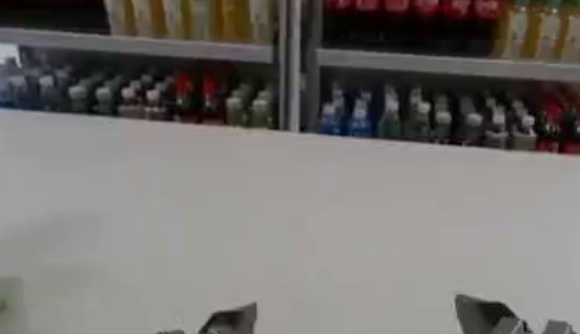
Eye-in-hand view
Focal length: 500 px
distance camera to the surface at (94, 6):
137 centimeters
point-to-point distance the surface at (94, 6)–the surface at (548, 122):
120 centimeters
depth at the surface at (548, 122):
125 centimeters
